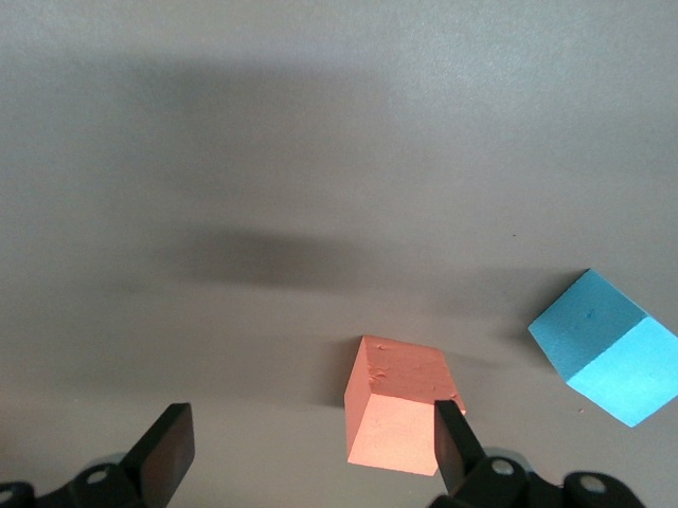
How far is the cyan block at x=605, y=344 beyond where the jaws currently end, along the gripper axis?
Roughly 2.7 in.
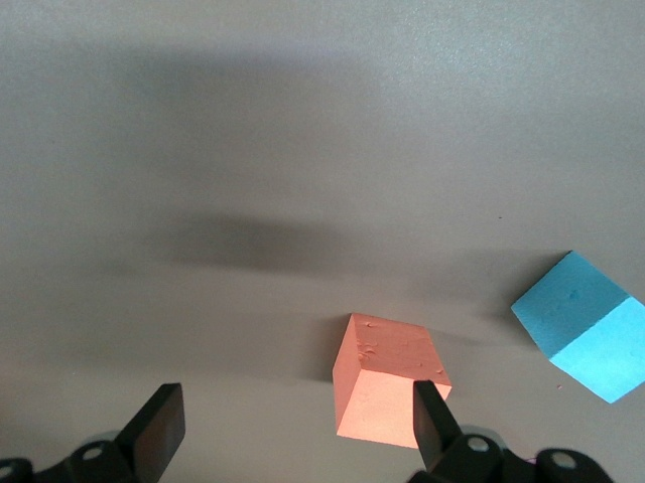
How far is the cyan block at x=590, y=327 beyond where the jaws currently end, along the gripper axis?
Roughly 2.4 in.
